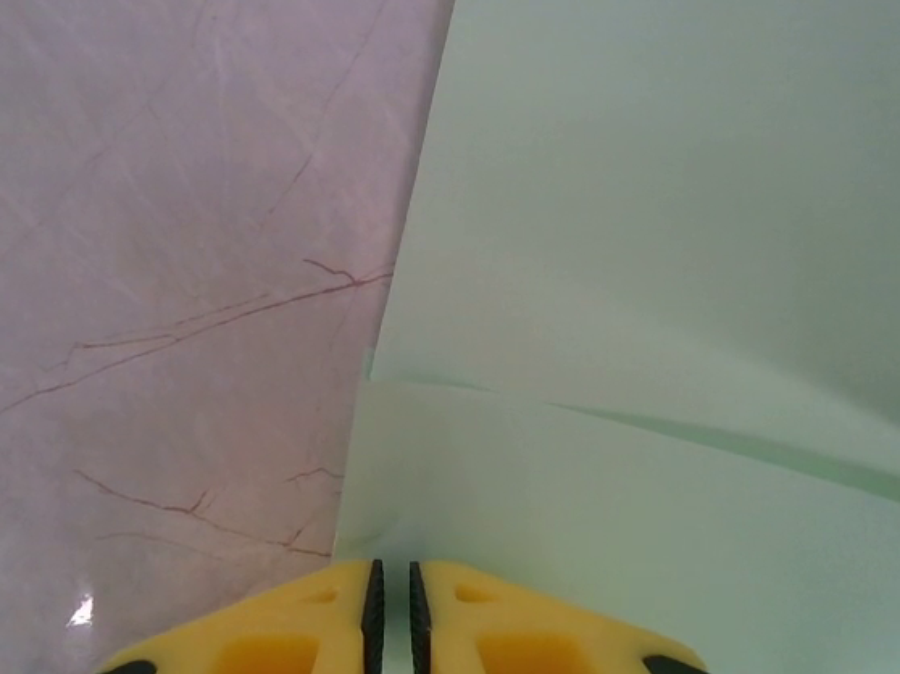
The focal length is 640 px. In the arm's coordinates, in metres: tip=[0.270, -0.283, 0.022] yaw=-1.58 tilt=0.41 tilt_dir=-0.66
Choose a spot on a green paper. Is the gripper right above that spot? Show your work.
Green paper: pixel (763, 565)
Spot straight below the gripper: (388, 578)
Offset right in the image ≈ 0.069 m
Offset up in the image ≈ -0.005 m, ignoring height (the point only appears above the landing spot because of the viewpoint)
Image right, in the arm's axes = (cos(yaw), sin(yaw)) = (cos(-1.58), sin(-1.58)) = (-0.009, -1.000)
Image up, in the arm's axes = (-sin(yaw), cos(yaw)) = (1.000, -0.009)
Move = offset right × image right + offset up × image up = 0.069 × (-0.009, -1.000) + (-0.005) × (1.000, -0.009) = (-0.006, -0.069) m
New position = tip + move = (0.270, -0.283) + (-0.006, -0.069) = (0.264, -0.352) m
Length of the move = √((-0.006)² + (-0.069)²) = 0.069 m
Lined up (within 0.02 m)? 0.069 ≥ 0.02, so no
